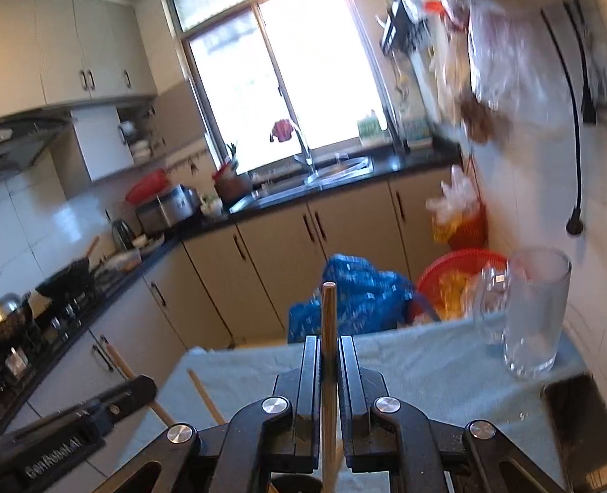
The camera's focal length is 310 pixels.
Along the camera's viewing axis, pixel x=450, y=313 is 717mm out.
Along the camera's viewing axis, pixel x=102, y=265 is 1385mm out.
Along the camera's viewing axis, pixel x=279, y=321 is 1664mm out.
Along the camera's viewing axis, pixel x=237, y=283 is 1606mm out.
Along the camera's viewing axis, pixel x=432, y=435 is 59mm out.
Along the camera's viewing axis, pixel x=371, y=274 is 797mm out.
